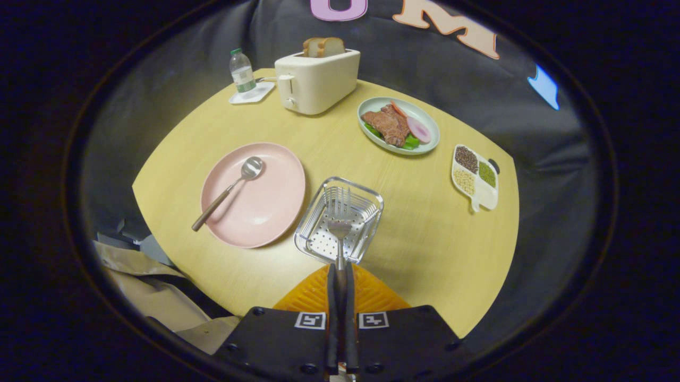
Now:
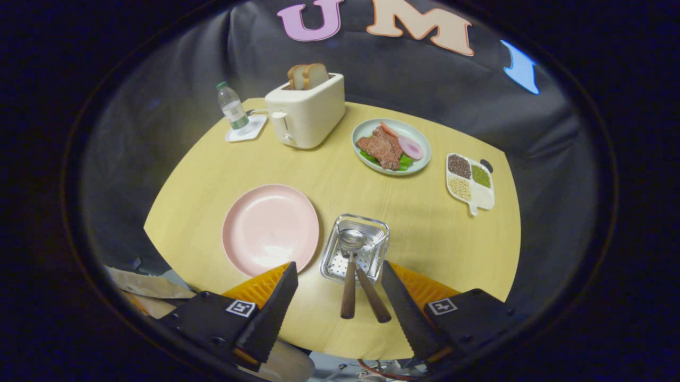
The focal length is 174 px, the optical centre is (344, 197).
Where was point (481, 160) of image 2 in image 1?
[489, 159]
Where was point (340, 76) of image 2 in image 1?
[356, 52]
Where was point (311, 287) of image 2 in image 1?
[285, 261]
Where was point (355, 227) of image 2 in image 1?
[345, 197]
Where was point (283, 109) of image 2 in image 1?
[291, 72]
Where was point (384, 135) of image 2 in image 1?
[393, 113]
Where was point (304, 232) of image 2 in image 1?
[287, 198]
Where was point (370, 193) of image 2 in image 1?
[367, 167]
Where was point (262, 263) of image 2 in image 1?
[235, 226]
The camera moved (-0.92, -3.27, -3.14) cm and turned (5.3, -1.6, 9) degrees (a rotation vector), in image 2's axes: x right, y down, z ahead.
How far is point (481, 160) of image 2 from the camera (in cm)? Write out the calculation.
In image 1: (489, 159)
Lens distortion: too large to triangulate
Estimated depth: about 39.6 cm
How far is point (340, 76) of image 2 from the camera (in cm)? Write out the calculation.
In image 1: (356, 52)
Lens distortion: too large to triangulate
Estimated depth: about 33.9 cm
